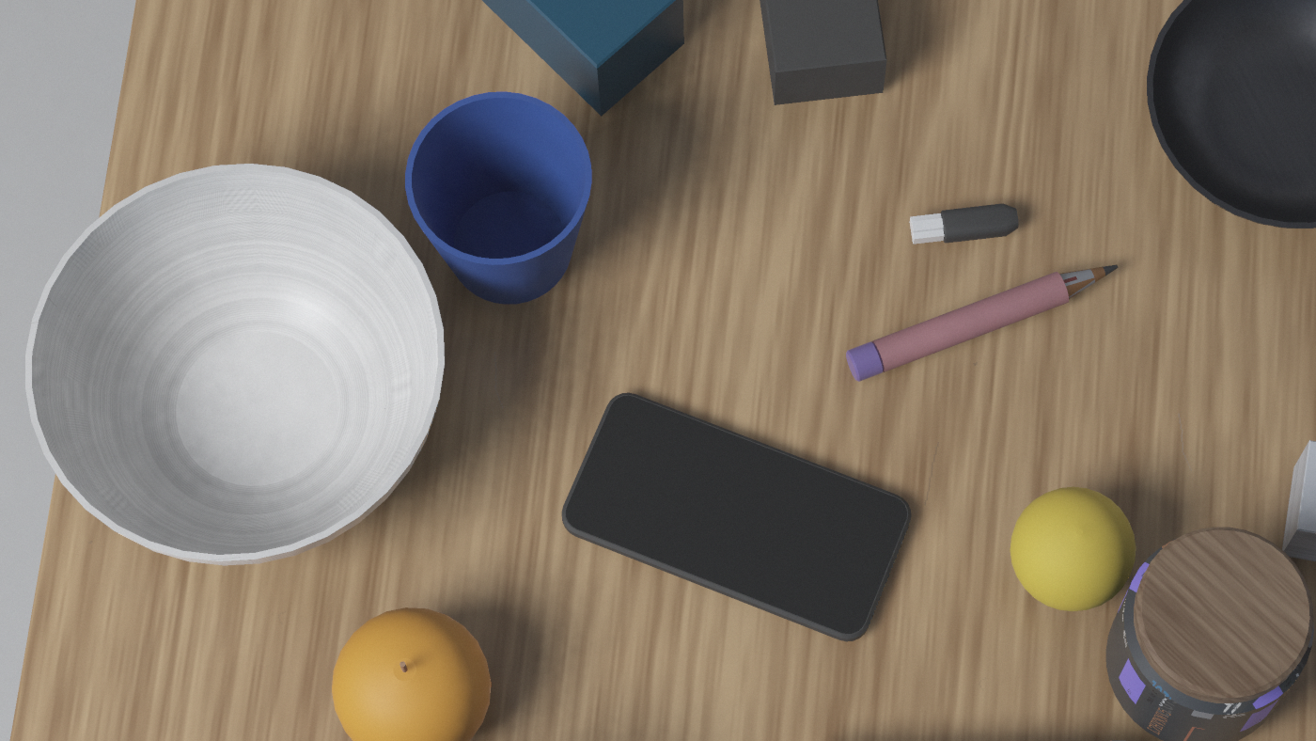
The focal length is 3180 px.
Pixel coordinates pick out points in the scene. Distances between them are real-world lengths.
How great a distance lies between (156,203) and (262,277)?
68mm

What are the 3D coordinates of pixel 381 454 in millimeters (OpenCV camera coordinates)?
(-129, 39, 1478)

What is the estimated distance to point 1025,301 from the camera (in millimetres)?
1503

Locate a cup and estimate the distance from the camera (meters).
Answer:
(501, 193), 1.538 meters

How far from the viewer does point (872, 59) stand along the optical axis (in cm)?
151.8

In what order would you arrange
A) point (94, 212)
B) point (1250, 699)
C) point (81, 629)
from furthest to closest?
point (94, 212) → point (81, 629) → point (1250, 699)

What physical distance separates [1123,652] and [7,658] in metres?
1.030

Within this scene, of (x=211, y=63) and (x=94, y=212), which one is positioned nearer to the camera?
(x=211, y=63)

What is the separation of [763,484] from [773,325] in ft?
0.270

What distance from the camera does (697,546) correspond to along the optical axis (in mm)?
1475

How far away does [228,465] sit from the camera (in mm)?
1496

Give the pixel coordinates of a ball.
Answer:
[1073, 549]

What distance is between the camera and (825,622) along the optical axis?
146.2 cm

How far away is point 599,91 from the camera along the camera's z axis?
1.525m

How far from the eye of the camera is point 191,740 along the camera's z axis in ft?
4.783

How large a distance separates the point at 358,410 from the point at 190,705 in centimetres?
15.9

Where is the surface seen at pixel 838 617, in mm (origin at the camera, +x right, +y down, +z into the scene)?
(83, 113, 1462)

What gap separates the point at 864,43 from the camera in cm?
152.0
